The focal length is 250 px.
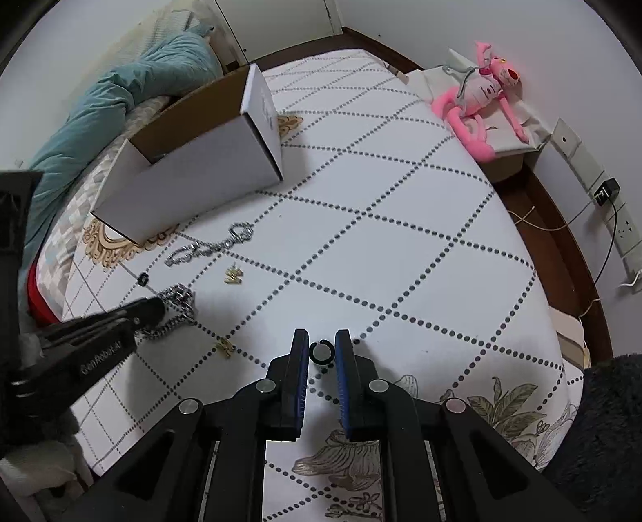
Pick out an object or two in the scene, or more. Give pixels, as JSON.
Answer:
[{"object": "chain", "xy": [178, 300]}]

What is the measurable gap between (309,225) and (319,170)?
0.05m

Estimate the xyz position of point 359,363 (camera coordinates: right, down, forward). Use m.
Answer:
(0.015, 0.040, 0.092)

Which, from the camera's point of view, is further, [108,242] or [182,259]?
[108,242]

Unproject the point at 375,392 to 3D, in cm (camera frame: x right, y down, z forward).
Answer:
(1.8, 4.3, 7.3)

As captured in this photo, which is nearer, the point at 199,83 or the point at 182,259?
the point at 182,259

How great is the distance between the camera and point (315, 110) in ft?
0.76

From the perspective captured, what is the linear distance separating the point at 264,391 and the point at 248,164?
15.4 cm

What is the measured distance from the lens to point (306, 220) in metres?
0.17

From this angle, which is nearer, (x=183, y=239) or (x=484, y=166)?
(x=183, y=239)

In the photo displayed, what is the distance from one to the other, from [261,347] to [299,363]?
0.06m

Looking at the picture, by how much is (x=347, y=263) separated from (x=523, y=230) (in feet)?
2.23

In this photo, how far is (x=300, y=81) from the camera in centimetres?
27.8

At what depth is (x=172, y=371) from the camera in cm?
14.9

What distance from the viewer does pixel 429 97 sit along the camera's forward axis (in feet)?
1.87

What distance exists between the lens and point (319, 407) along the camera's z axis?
120 mm

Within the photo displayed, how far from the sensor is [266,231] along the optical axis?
0.583 feet

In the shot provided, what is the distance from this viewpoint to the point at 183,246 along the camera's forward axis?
19.5 centimetres
